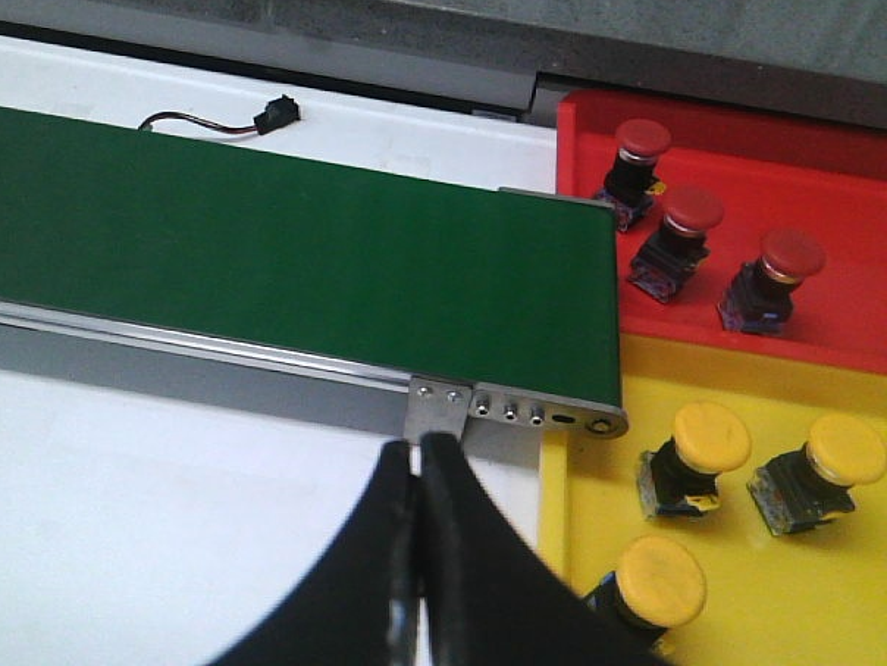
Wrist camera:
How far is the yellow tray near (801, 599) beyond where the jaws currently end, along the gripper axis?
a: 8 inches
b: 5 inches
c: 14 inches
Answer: a
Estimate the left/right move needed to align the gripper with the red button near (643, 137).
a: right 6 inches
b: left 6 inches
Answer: a
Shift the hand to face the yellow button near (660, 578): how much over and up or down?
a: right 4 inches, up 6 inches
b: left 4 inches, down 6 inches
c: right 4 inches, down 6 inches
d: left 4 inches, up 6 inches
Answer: c
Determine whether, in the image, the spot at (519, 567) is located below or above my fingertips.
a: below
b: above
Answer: a
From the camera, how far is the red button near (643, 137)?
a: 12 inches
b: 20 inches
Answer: b
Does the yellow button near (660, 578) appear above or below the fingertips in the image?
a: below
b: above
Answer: a
